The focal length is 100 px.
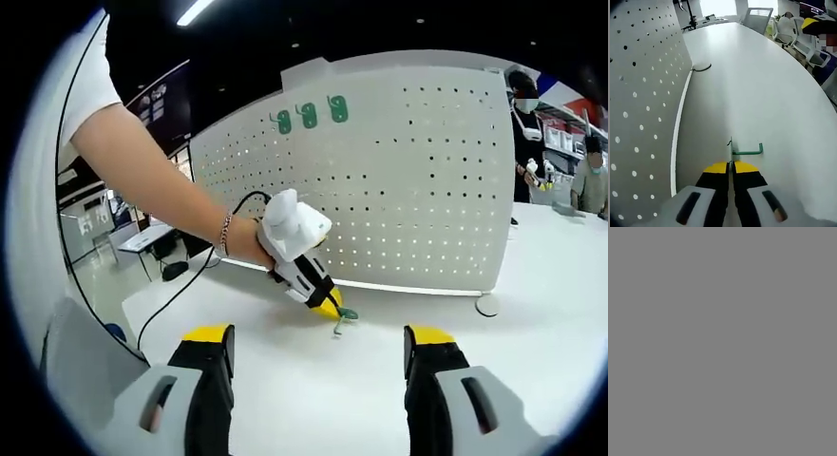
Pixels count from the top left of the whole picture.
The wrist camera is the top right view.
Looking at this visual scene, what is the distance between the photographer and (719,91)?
0.198 m

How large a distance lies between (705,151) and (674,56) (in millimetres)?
191

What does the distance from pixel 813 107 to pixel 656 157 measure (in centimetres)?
28.1

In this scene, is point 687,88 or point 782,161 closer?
point 782,161

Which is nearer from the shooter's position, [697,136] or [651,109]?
[651,109]

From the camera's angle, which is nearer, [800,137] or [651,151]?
[651,151]

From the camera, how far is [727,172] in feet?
0.258

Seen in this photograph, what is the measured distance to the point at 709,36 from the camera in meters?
0.527

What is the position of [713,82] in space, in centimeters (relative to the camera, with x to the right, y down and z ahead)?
(-2.2, -7.0, 21.8)

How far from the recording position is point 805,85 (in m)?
0.178

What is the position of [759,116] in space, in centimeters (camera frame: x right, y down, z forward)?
(5.8, 0.4, 15.5)

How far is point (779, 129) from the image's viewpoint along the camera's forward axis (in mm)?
137

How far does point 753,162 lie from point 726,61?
26.8 centimetres

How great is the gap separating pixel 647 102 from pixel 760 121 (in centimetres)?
16.2

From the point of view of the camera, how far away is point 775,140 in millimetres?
128

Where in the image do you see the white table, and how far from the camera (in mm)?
[775, 104], 162 mm

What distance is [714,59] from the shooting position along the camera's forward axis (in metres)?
0.288

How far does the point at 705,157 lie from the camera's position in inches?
5.20
